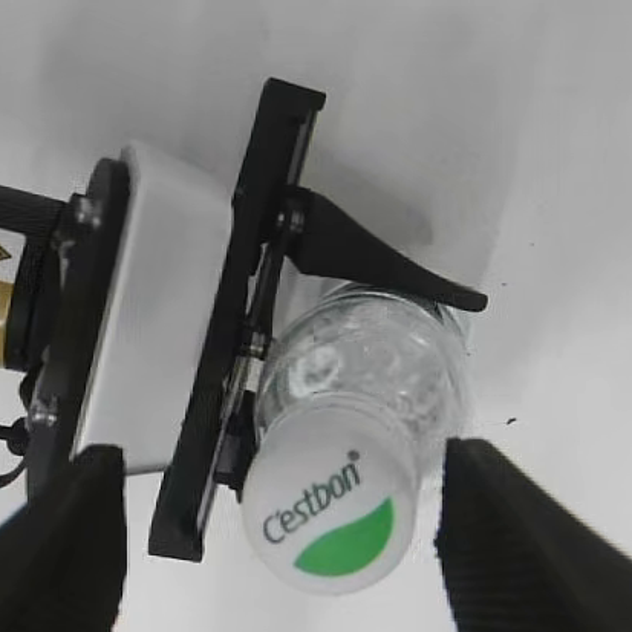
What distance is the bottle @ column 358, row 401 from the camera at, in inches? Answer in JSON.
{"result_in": 5.5}
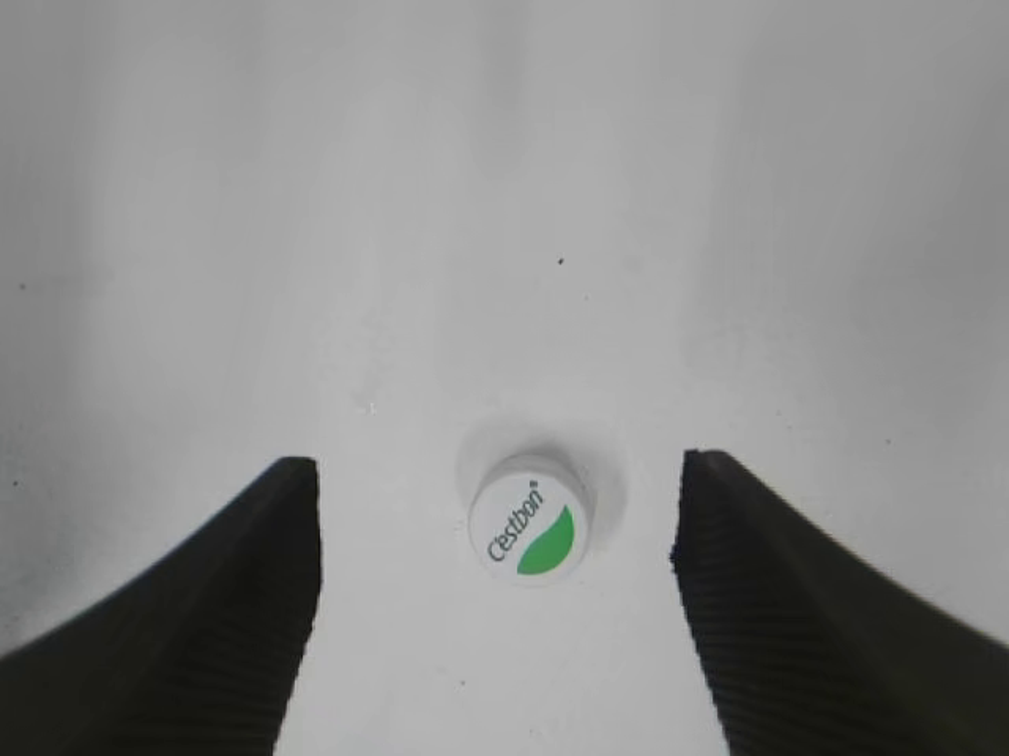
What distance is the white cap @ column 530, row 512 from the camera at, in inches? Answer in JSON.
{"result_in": 8.6}
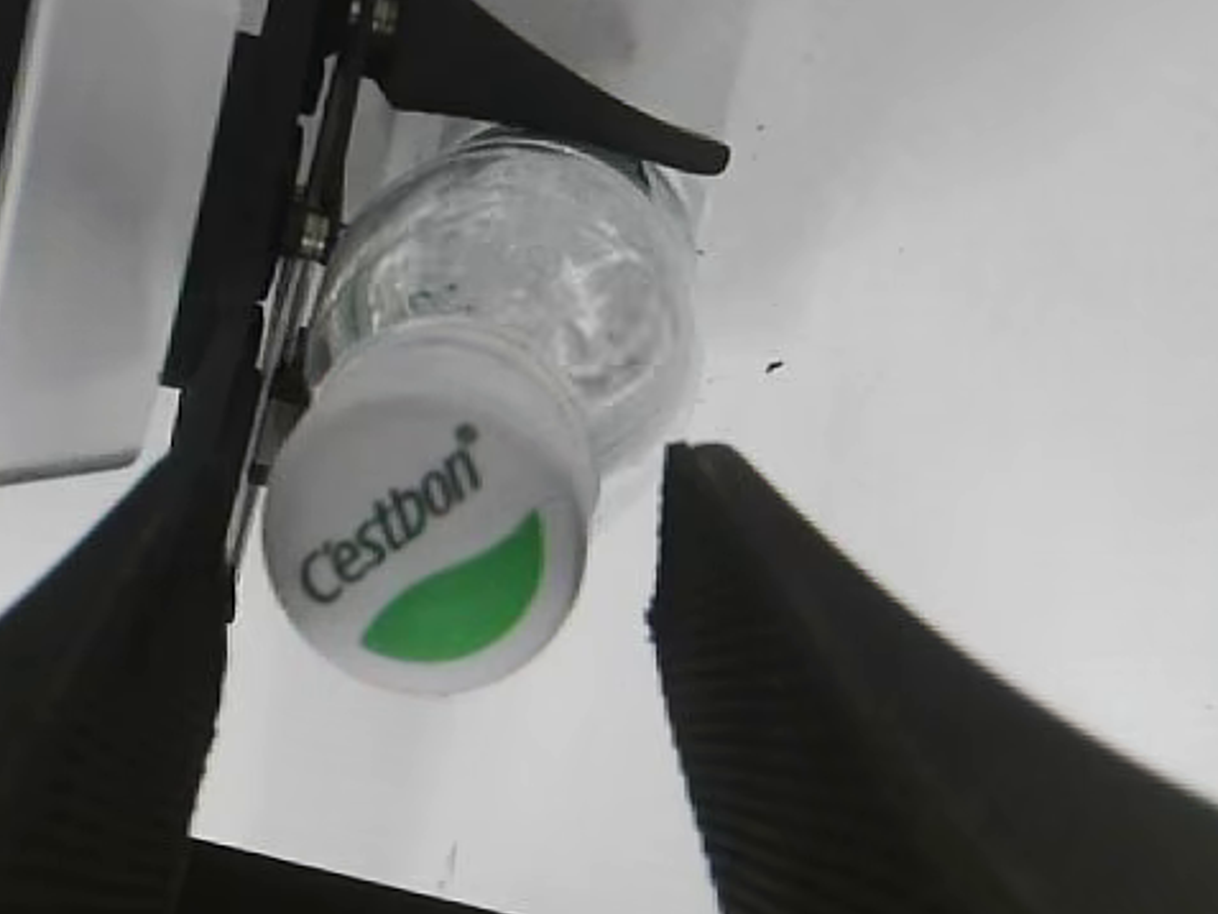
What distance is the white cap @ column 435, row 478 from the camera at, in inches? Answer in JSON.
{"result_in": 4.6}
